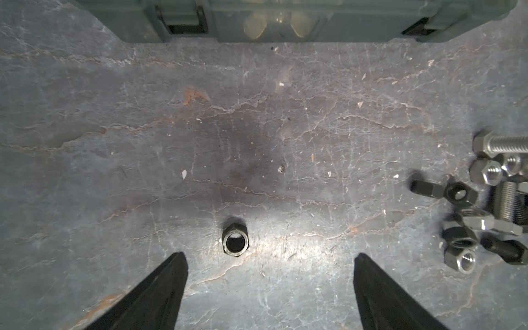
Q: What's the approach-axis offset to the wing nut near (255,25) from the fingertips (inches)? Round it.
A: 4 inches
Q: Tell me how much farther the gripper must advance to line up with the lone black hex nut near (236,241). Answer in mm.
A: 45 millimeters
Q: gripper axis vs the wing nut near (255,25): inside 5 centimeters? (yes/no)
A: No
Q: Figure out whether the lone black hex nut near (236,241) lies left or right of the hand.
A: Left
